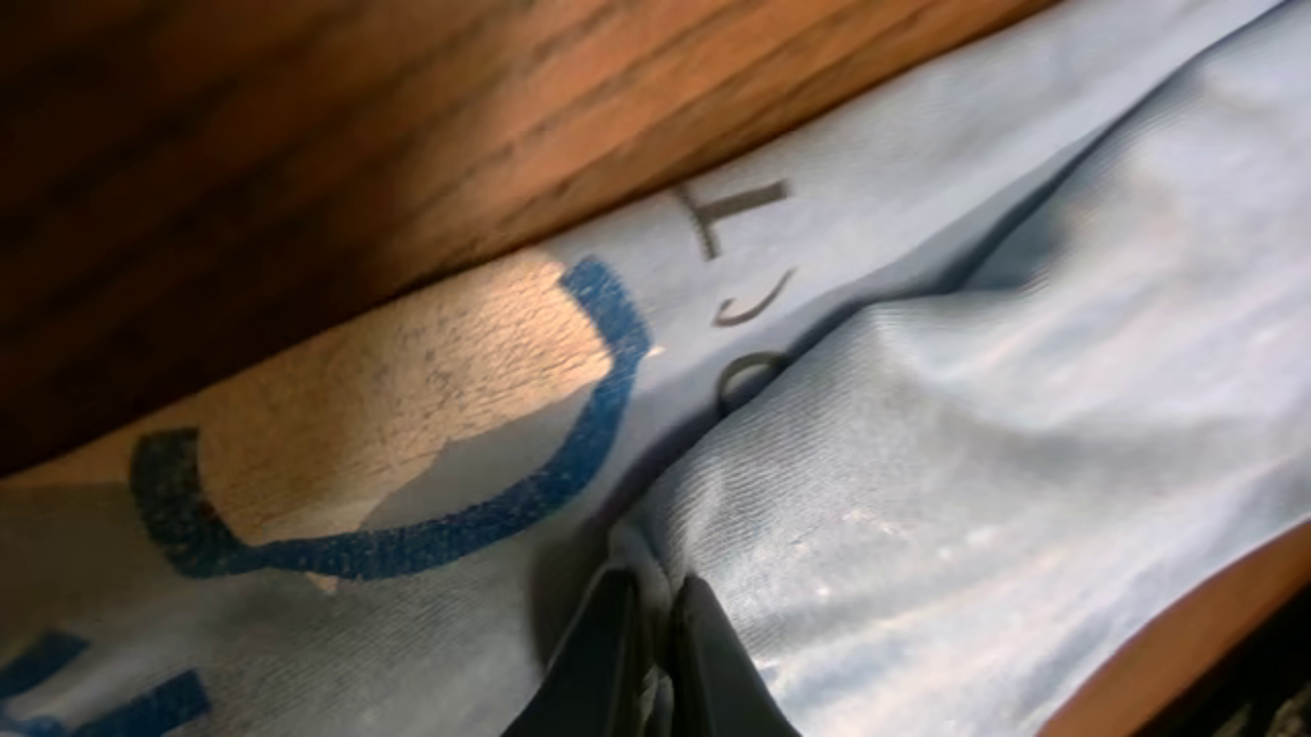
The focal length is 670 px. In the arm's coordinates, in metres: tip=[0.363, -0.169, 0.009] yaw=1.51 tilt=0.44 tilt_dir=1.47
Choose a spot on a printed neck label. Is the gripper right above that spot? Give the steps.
Printed neck label: pixel (410, 430)
Going straight down, the gripper lands at: (616, 544)
Offset right in the image ~ -0.027 m
Offset up in the image ~ 0.027 m
Image right, in the arm's axes = (cos(yaw), sin(yaw)) = (cos(1.51), sin(1.51)) = (0.061, 0.998)
Image up, in the arm's axes = (-sin(yaw), cos(yaw)) = (-0.998, 0.061)
Move = offset right * image right + offset up * image up = -0.027 * (0.061, 0.998) + 0.027 * (-0.998, 0.061) = (-0.029, -0.025) m
Target = tip + move = (0.363, -0.169) + (-0.029, -0.025) = (0.334, -0.194) m
Distance to move = sqrt((-0.029)**2 + (-0.025)**2) = 0.038 m
Lined up (within 0.02 m)? 0.038 >= 0.02, so no
